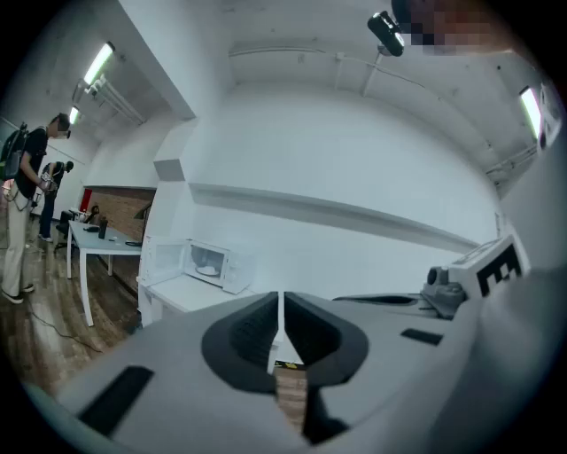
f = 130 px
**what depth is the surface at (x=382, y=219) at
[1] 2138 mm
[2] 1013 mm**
2

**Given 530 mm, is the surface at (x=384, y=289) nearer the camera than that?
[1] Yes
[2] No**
2

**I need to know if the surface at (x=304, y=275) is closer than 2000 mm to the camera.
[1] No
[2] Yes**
2

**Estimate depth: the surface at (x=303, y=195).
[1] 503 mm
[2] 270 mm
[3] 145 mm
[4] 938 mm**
4

